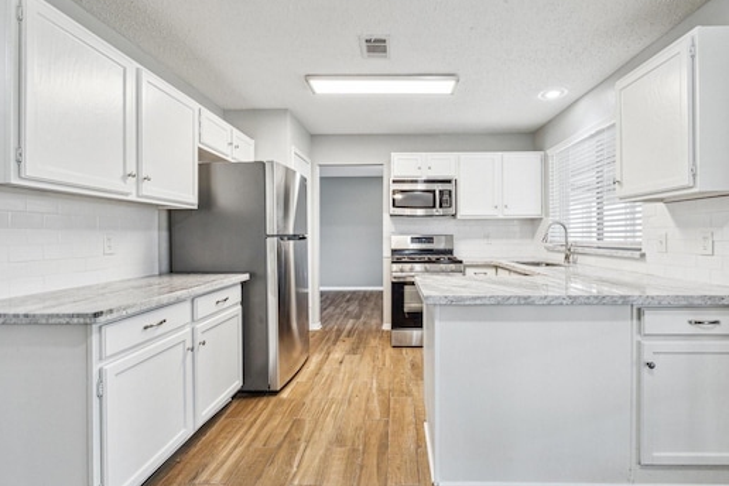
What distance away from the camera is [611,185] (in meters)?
2.98

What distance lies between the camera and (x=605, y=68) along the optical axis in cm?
277

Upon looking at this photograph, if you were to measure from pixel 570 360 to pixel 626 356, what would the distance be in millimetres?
248

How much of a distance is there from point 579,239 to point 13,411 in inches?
152

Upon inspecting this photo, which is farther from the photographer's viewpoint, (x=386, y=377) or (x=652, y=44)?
(x=386, y=377)

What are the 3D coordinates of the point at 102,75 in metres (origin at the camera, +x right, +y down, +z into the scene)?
(-1.21, -0.78, 1.92)

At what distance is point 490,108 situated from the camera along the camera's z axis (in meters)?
3.71

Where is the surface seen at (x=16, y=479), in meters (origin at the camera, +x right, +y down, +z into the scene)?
(-1.26, 0.86, 1.55)

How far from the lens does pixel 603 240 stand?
3.10m

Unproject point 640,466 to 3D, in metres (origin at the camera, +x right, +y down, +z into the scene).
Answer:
(1.24, 1.00, 1.72)

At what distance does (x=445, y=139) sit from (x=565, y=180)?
1.48 m

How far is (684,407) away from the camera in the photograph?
168 cm

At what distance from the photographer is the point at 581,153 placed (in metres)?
3.50

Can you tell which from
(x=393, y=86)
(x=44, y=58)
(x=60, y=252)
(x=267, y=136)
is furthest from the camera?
(x=267, y=136)

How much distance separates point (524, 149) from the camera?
4.66 meters

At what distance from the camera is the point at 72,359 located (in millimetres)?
1524

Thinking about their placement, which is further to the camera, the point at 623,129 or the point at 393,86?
the point at 393,86

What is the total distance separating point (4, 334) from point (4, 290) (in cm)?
37

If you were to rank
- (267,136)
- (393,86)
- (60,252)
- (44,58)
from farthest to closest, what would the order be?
1. (267,136)
2. (393,86)
3. (60,252)
4. (44,58)

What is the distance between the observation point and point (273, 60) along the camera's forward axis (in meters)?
2.76

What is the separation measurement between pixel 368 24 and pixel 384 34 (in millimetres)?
143

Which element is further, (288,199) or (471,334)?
(288,199)

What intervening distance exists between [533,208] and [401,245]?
5.09 feet
